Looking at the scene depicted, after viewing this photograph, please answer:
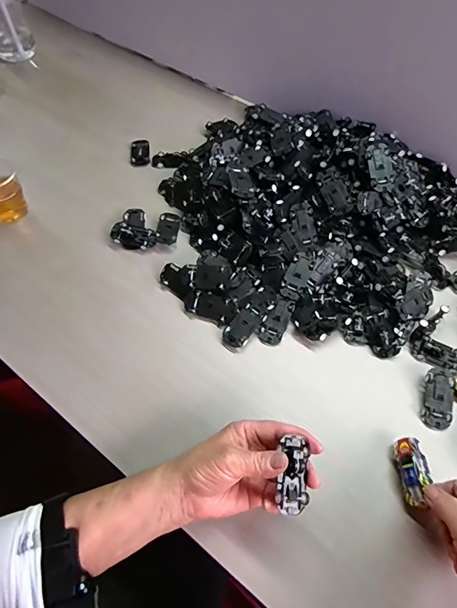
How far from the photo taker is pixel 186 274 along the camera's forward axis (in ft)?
1.67

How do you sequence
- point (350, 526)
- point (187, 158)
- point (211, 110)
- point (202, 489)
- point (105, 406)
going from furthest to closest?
point (211, 110)
point (187, 158)
point (105, 406)
point (350, 526)
point (202, 489)

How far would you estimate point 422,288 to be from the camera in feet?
1.67

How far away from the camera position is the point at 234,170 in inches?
20.75

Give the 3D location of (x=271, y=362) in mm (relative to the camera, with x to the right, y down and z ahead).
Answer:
(52, 70, 483)

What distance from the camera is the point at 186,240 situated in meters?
0.57

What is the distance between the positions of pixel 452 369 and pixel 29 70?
3.016 ft

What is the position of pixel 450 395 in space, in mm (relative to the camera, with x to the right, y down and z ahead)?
(247, 101, 444)

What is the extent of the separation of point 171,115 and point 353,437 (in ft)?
1.97

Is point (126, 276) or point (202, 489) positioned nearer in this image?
point (202, 489)

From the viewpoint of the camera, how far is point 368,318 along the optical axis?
1.599 ft

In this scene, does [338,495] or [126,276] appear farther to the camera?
[126,276]

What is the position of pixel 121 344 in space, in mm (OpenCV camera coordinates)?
(-134, 51, 513)

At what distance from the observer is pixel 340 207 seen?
1.659ft

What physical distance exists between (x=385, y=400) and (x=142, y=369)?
0.943 feet

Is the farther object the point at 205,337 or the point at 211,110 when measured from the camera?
the point at 211,110

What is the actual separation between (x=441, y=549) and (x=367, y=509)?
7.1 cm

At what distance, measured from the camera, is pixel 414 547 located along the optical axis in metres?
0.38

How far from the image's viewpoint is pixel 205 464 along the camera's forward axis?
0.36 metres

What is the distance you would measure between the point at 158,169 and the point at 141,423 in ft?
1.32

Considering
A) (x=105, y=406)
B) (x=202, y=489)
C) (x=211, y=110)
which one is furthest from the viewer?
(x=211, y=110)

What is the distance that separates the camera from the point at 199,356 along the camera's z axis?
0.48 m

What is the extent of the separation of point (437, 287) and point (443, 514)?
29.3 centimetres
